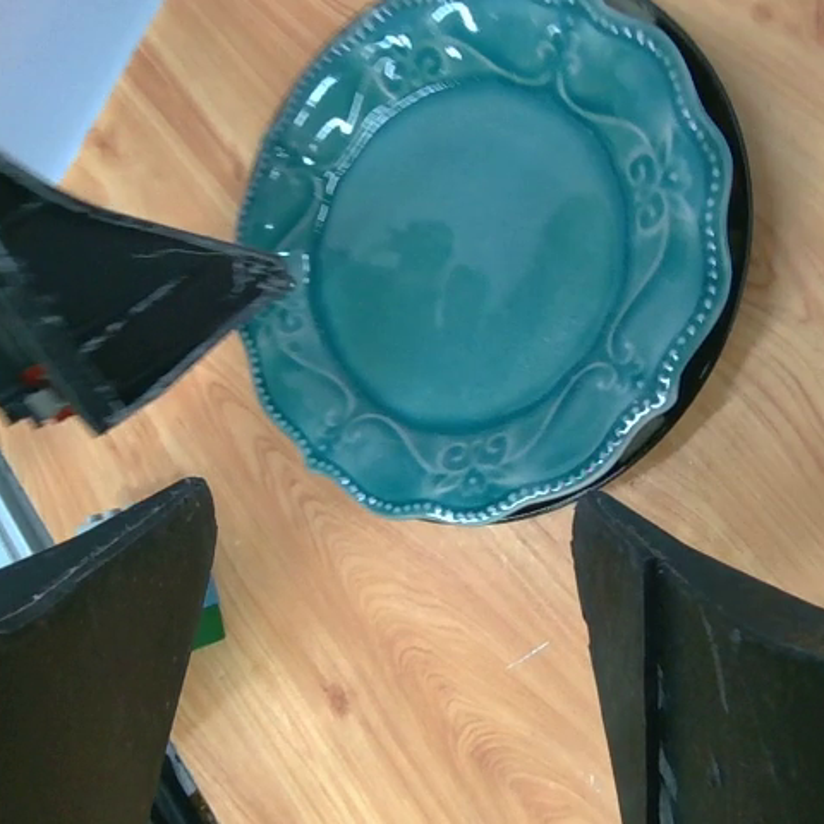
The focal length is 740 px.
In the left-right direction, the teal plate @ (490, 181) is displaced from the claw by 32mm to the right.
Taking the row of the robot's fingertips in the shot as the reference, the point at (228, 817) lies below it.
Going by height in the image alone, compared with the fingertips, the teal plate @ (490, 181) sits higher.
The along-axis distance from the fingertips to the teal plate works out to 167mm.
